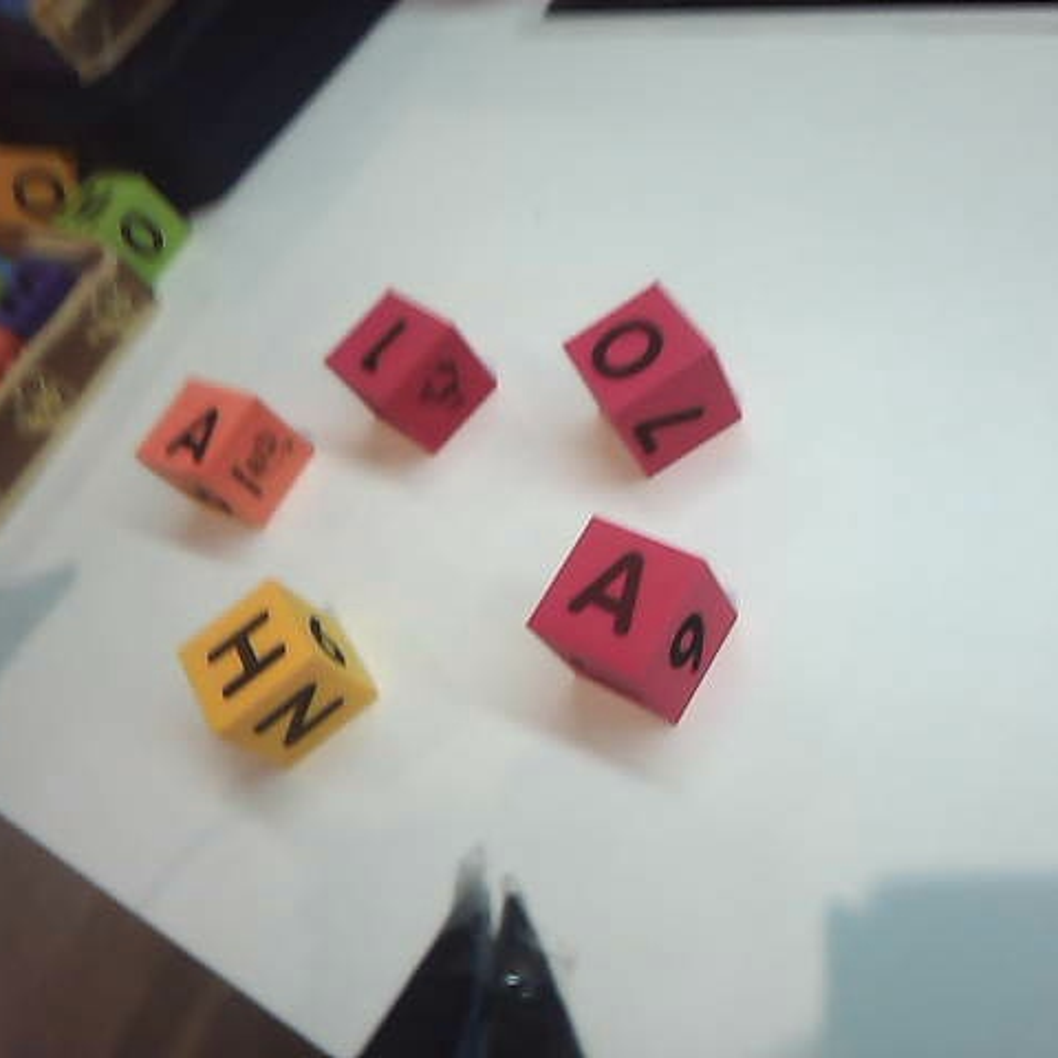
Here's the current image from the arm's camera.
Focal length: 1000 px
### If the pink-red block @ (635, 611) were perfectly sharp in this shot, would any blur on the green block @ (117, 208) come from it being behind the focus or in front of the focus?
Behind the focus

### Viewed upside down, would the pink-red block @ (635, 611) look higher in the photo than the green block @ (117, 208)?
Yes

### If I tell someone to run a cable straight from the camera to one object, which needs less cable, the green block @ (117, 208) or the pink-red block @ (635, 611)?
The pink-red block

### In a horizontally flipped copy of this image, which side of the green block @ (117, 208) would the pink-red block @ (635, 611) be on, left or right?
Left

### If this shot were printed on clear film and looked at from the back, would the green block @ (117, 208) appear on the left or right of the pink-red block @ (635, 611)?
Right

